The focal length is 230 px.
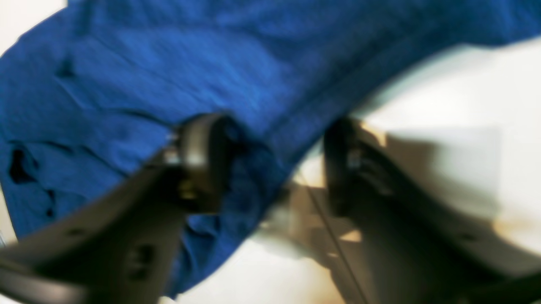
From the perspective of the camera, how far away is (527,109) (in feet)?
0.300

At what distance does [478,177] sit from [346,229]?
0.067m

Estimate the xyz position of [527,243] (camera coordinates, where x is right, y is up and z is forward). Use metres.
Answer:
(0.114, -0.041, 0.100)

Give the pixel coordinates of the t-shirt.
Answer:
(169, 76)

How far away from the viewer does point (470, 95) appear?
0.324ft

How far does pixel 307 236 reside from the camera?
0.144 m

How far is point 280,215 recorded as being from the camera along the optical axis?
0.142 m

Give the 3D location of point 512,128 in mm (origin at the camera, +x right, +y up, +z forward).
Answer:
(101, 10, 95)

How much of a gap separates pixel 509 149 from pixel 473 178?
0.018m

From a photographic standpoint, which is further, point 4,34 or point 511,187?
point 4,34

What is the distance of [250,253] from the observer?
0.161 meters

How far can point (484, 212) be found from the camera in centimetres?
10.4

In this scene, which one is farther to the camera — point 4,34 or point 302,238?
point 4,34

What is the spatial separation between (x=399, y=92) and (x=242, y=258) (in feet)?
0.467

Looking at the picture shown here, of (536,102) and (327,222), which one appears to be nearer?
(536,102)

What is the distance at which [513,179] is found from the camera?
98 millimetres

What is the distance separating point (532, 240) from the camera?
99 millimetres

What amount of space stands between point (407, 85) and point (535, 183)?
0.066 meters
